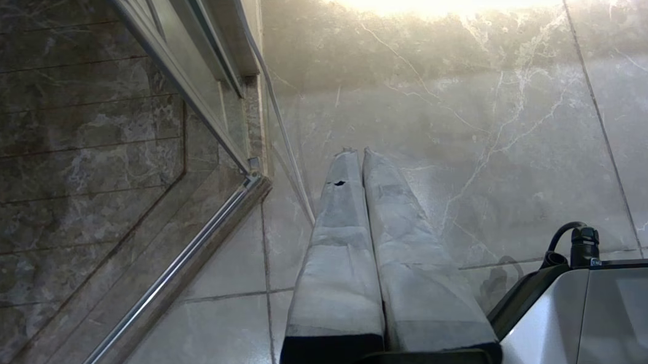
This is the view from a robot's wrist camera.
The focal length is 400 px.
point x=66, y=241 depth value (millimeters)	577
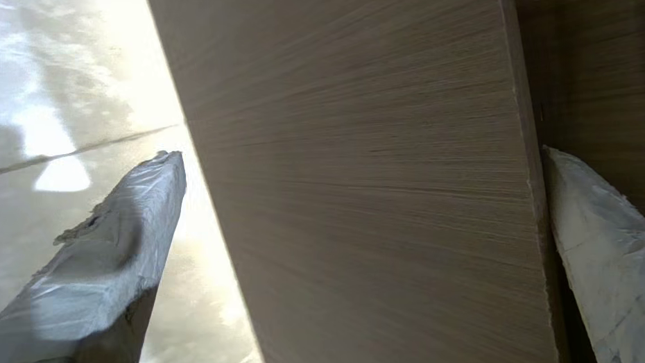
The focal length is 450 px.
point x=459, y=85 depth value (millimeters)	129
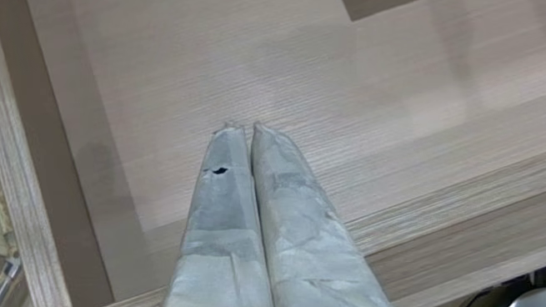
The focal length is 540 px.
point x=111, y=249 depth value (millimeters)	349
